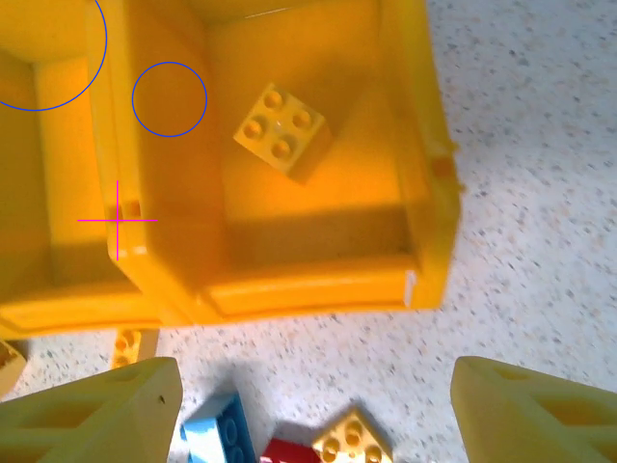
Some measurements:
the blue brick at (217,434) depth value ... 190 millimeters
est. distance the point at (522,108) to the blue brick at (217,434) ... 227 millimeters
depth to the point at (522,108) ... 191 millimeters
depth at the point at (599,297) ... 185 millimeters
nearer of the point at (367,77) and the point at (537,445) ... The point at (537,445)
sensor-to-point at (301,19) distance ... 209 millimeters
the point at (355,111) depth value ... 205 millimeters
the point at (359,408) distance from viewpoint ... 208 millimeters
